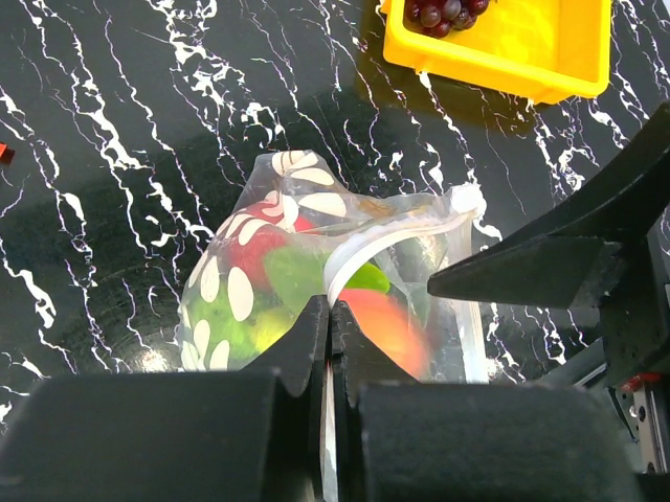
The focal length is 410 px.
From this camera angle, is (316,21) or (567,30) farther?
(567,30)

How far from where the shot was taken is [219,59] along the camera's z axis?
392 mm

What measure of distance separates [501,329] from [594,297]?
10.86 inches

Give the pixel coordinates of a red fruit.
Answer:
[257, 246]

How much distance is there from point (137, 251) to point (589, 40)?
517mm

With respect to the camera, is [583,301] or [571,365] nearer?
[583,301]

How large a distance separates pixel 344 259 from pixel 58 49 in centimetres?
37.8

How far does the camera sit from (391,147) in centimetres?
42.8

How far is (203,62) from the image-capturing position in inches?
15.26

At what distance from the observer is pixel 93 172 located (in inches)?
14.03

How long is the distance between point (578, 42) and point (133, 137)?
48.7 centimetres

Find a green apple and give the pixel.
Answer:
(225, 324)

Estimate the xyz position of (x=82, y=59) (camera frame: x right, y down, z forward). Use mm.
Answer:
(-228, -176, 362)

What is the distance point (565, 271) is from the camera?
170 mm

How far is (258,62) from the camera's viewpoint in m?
0.401

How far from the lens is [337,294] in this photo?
13.7 centimetres

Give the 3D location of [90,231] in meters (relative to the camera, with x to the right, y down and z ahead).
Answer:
(-0.214, -0.020, 0.352)

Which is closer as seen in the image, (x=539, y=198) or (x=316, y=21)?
(x=316, y=21)

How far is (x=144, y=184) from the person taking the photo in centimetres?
36.6
